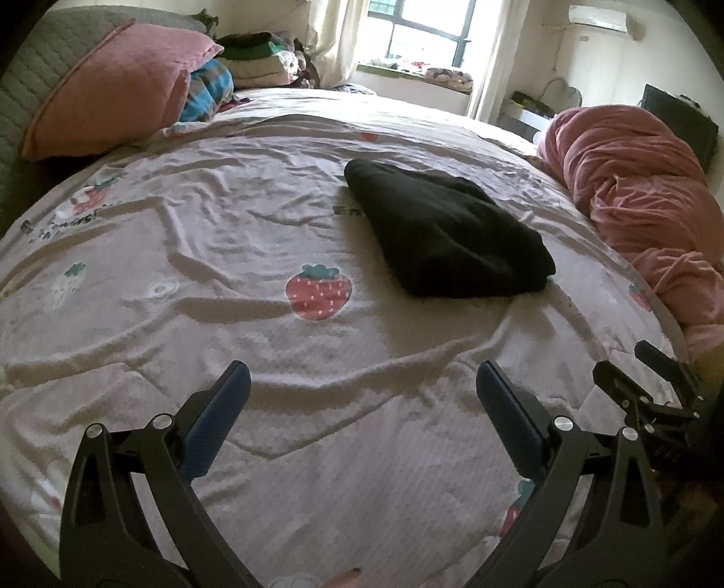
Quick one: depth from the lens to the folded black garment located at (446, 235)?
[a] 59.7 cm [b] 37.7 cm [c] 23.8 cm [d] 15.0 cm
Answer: [c] 23.8 cm
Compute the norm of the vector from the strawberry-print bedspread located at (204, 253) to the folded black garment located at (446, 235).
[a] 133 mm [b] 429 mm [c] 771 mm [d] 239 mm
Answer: [d] 239 mm
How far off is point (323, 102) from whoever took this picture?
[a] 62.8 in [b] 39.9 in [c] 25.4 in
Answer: [b] 39.9 in
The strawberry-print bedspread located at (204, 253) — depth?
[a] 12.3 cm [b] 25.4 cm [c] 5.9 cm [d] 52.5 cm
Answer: [b] 25.4 cm
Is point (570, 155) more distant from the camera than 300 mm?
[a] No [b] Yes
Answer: [b] Yes
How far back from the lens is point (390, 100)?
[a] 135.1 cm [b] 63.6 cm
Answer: [a] 135.1 cm
